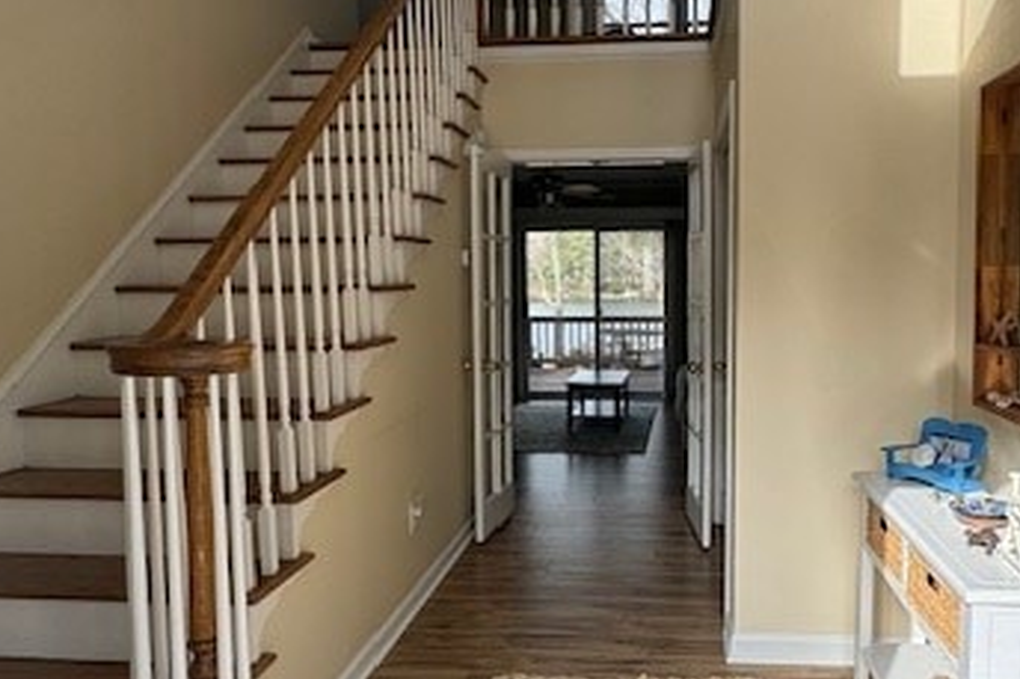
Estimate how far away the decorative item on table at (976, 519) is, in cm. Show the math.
Opposite edges: (986, 493), (986, 552)
Physical size ≈ 15.1 cm
Size in pixels = 552 - 493 = 59 px
Focal length ≈ 900 px
Distance from the camera = focal length · physical size / size in pixels = 900 · 15.1 / 59 = 230.3 cm
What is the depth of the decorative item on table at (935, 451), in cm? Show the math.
Opposite edges: (883, 456), (988, 456)
Physical size ≈ 30.8 cm
Size in pixels = 988 - 883 = 105 px
Distance from the camera = focal length · physical size / size in pixels = 900 · 30.8 / 105 = 264.0 cm
